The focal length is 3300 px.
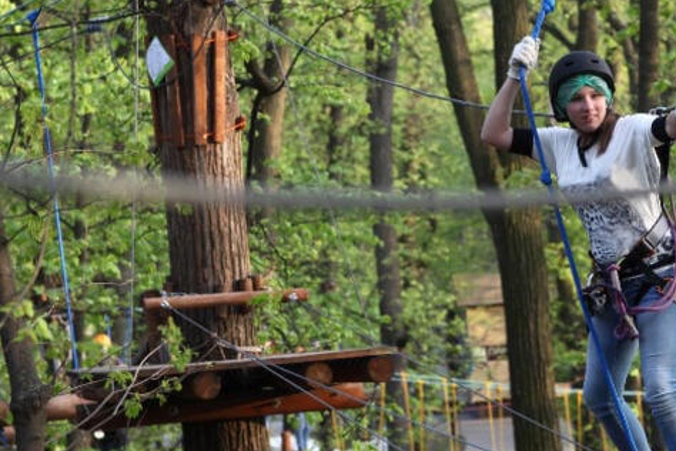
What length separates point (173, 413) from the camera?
1745 centimetres

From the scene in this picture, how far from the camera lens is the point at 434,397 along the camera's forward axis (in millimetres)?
52846

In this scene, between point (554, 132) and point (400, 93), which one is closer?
point (554, 132)

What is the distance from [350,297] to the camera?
1722 inches

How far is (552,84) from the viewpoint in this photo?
1245 centimetres

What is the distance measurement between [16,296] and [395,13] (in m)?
16.3

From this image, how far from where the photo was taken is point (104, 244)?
2988 cm

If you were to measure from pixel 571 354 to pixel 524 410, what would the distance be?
1223 centimetres

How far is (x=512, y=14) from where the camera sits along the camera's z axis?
27.8m

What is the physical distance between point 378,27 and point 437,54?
15.4 meters

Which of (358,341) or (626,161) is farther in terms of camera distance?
(358,341)

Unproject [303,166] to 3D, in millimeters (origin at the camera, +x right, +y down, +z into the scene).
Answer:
(-419, -709, 39629)

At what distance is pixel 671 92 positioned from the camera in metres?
32.7

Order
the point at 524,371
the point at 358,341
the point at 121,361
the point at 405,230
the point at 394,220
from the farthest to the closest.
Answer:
the point at 405,230, the point at 394,220, the point at 358,341, the point at 524,371, the point at 121,361

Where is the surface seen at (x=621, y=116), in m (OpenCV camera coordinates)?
(1.06, -0.41, 12.36)

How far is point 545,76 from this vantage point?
4637 centimetres

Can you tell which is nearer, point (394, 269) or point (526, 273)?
point (526, 273)

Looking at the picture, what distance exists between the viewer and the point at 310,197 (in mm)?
5202

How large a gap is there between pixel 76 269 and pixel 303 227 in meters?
4.08

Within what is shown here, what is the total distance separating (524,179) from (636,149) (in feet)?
48.9

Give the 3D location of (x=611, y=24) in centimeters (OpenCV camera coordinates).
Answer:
(311, -228, 3755)

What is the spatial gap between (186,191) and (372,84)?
39758 mm

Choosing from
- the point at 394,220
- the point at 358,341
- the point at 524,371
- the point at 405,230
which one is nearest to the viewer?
the point at 524,371
